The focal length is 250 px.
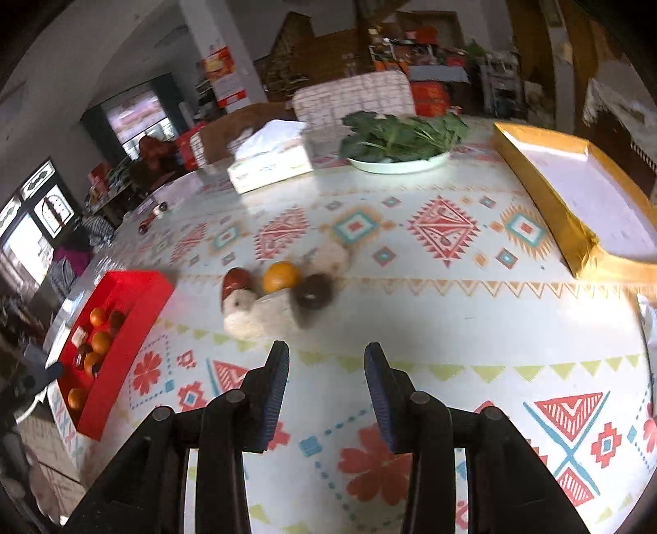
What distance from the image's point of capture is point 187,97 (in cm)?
443.2

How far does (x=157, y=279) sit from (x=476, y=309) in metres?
0.334

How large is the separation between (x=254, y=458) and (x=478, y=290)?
20.2 centimetres

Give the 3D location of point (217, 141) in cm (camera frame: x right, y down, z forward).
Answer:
(-43.9, -58.1, 84.5)

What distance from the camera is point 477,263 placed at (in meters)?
0.184

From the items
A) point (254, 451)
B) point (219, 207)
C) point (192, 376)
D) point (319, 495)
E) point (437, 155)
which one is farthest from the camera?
point (219, 207)

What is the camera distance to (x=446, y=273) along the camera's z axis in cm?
18.7

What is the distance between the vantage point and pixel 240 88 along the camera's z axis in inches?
73.54

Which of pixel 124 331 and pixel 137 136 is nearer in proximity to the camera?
pixel 124 331

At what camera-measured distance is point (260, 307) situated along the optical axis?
17.7 centimetres

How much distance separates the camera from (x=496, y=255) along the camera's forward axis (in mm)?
182

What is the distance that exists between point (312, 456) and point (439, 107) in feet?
7.496

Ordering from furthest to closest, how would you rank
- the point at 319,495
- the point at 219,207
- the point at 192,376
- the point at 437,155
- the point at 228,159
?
the point at 228,159
the point at 219,207
the point at 437,155
the point at 192,376
the point at 319,495

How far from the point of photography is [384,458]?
0.383ft

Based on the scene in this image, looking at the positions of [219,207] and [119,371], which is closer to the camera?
[119,371]

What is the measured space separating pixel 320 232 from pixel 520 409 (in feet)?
0.803

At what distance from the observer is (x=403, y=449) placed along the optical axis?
2.50 inches

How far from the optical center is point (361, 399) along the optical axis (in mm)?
146

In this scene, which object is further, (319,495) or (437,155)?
(437,155)

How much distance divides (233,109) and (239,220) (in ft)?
8.432

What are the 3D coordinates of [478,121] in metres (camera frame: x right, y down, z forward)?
(0.354, -0.372, 0.407)

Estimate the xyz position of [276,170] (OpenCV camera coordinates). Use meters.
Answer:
(-0.079, -0.186, 0.381)

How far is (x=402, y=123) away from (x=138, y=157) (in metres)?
4.118
